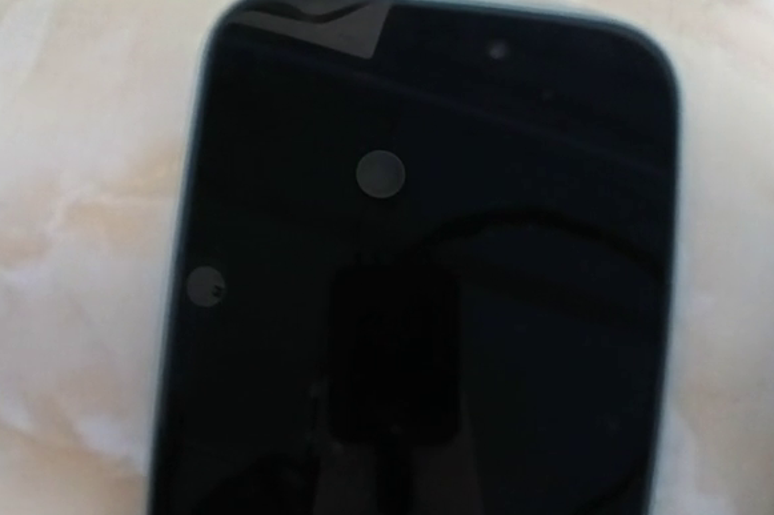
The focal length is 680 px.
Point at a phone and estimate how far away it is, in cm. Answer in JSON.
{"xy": [410, 382], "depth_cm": 10.0}
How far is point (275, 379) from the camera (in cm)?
10.0
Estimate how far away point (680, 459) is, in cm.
9.7
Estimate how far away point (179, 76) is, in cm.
10.5
